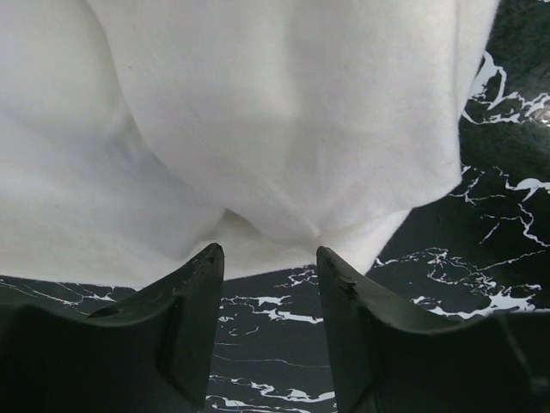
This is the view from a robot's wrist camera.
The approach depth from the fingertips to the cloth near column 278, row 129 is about 2.1 centimetres.
